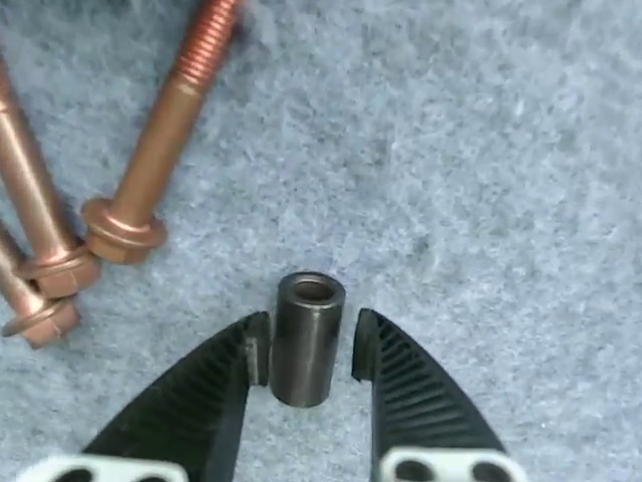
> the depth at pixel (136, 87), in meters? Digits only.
0.107
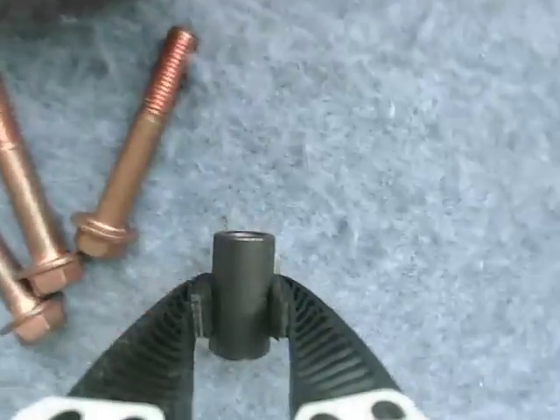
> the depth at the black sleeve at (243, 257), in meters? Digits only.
0.110
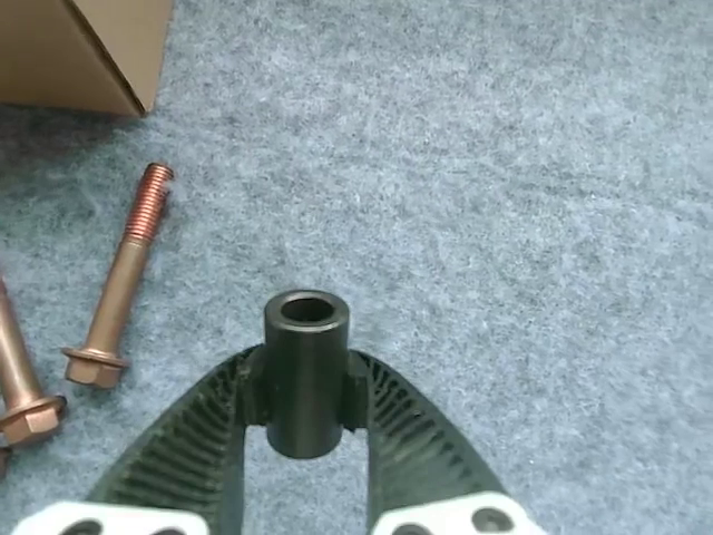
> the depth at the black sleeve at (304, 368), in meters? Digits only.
0.106
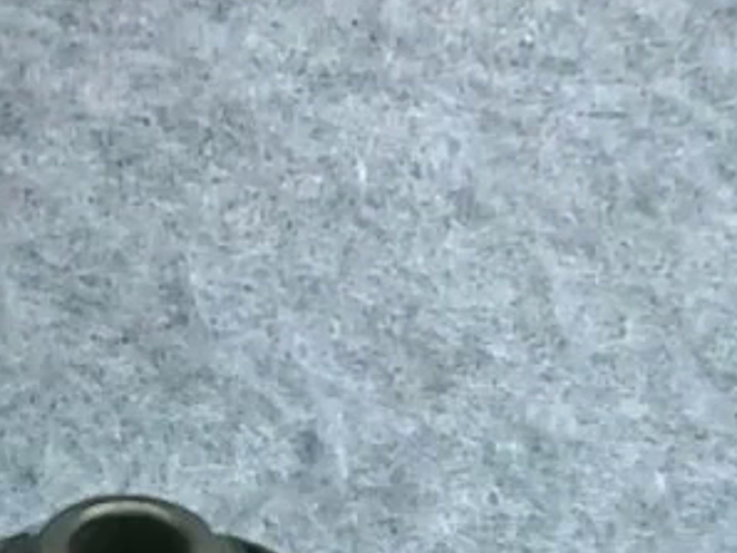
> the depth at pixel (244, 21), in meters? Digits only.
0.176
